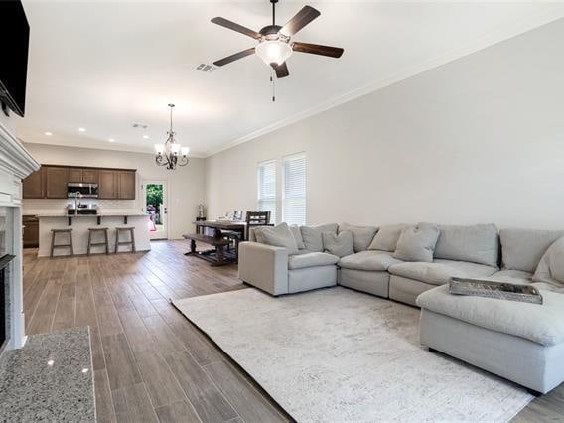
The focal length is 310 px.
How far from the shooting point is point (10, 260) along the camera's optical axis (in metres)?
2.14

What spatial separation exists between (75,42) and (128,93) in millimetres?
1619

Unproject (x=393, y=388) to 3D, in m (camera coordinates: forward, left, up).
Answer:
(1.91, -0.70, -1.10)

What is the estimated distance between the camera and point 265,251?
156 inches

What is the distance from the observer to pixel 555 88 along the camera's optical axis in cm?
297

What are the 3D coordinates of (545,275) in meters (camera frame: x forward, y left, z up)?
(2.65, -2.29, -0.56)

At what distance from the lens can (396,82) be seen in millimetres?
4381

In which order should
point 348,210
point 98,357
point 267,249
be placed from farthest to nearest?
point 348,210
point 267,249
point 98,357

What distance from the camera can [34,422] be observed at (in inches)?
61.2

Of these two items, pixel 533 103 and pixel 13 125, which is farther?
pixel 533 103

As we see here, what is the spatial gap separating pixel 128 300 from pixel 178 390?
86.2 inches

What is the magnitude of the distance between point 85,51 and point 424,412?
15.5 feet

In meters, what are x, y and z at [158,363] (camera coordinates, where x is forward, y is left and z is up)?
(2.27, 0.91, -1.12)

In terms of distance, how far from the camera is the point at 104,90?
4928mm

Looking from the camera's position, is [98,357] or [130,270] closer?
[98,357]

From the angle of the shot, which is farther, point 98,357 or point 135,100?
point 135,100

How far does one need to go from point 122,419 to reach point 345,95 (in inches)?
196

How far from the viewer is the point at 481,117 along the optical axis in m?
3.51

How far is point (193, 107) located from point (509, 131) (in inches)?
194

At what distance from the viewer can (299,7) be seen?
2820mm

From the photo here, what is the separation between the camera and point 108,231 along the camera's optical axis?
755 centimetres

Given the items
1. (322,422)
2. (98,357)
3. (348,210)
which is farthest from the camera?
(348,210)

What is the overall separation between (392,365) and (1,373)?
255 centimetres
